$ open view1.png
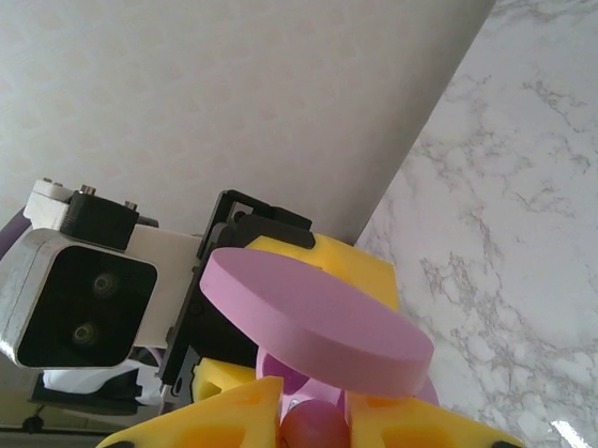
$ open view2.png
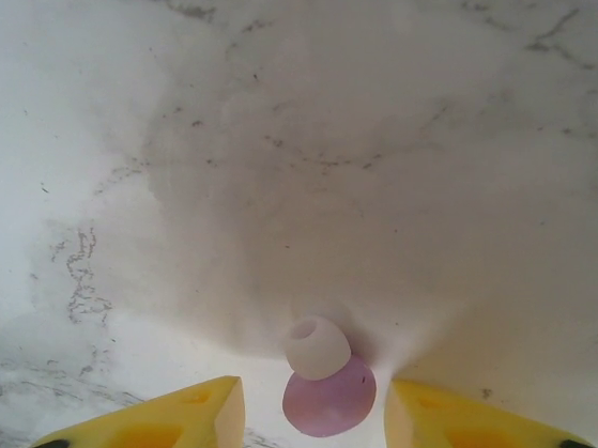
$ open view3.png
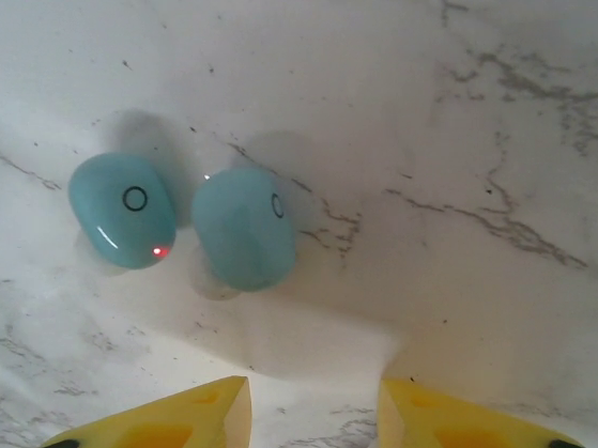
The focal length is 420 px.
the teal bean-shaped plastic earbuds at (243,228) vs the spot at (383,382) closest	the teal bean-shaped plastic earbuds at (243,228)
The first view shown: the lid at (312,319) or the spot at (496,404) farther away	the spot at (496,404)
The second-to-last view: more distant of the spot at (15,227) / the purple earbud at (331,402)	the spot at (15,227)
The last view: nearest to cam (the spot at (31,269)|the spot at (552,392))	the spot at (552,392)
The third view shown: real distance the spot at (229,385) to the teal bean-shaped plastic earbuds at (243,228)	38 millimeters
